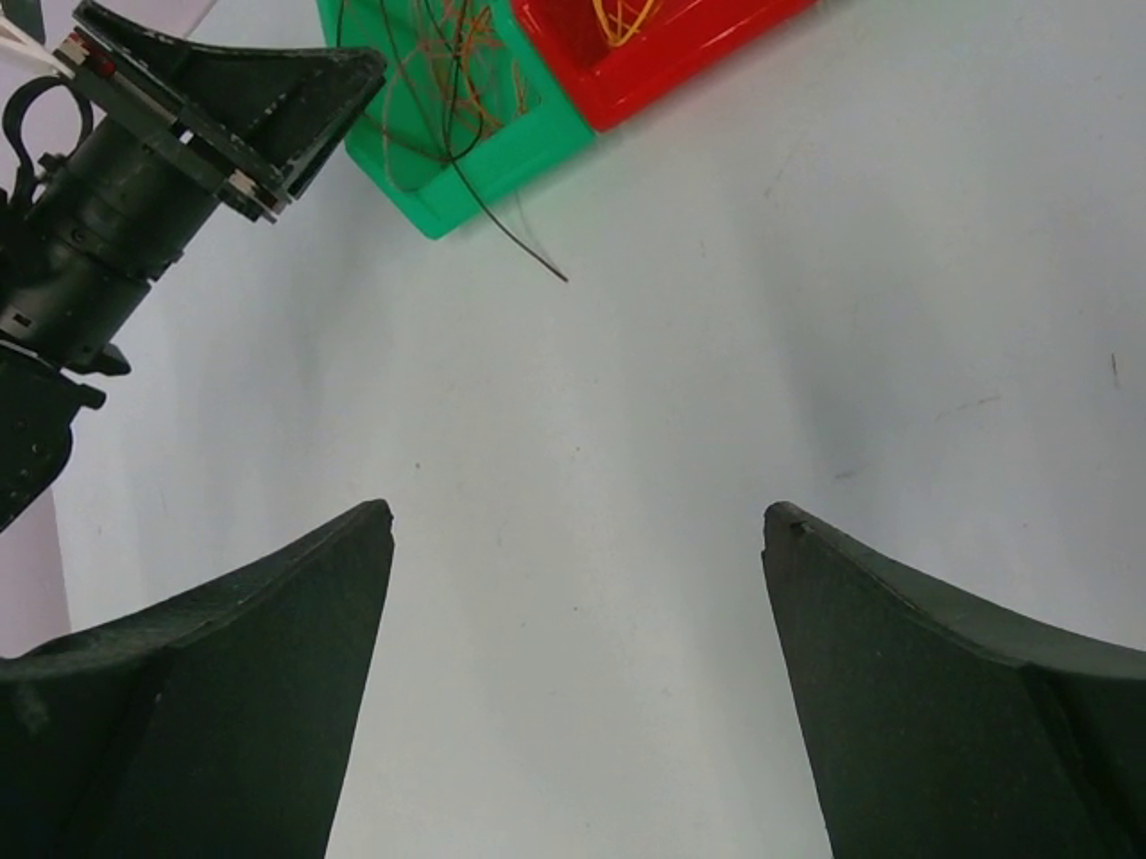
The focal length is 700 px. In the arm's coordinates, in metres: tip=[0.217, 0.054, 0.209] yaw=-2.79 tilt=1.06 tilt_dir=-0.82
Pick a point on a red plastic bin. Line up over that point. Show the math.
Red plastic bin: at (611, 85)
Spot straight below the gripper: (834, 486)
Gap right in the image ~ -0.086 m
Gap up in the image ~ 0.188 m
Image right, in the arm's axes = (cos(yaw), sin(yaw)) = (cos(-2.79), sin(-2.79)) = (-0.939, -0.344)
Image up, in the arm's axes = (-sin(yaw), cos(yaw)) = (0.344, -0.939)
Move = gap right * image right + gap up * image up = -0.086 * (-0.939, -0.344) + 0.188 * (0.344, -0.939) = (0.145, -0.147) m
New position = tip + move = (0.217, 0.054) + (0.145, -0.147) = (0.362, -0.093) m
Length of the move = sqrt(0.145**2 + (-0.147)**2) = 0.206 m
Lined up before moving (within 0.02 m)? 0.206 >= 0.02, so no
